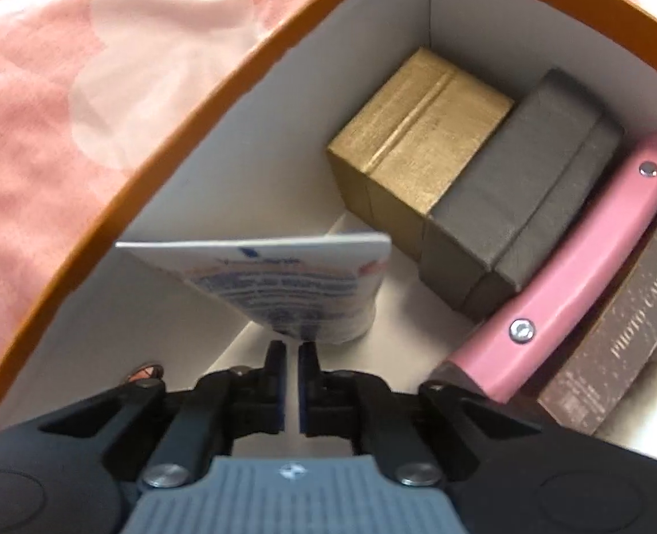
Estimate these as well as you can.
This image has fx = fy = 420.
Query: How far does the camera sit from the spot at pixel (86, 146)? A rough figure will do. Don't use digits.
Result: Seventeen centimetres
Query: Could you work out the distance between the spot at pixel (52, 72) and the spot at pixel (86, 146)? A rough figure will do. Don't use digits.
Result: Four centimetres
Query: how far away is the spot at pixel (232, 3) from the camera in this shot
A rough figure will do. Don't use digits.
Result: Seventeen centimetres
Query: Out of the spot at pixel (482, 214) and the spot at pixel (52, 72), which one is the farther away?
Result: The spot at pixel (52, 72)
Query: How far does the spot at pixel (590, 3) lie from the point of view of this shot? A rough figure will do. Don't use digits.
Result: Nine centimetres
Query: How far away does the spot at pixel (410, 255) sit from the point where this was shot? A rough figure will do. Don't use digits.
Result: Eighteen centimetres
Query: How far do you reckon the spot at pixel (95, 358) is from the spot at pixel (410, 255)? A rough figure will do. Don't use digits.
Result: Thirteen centimetres
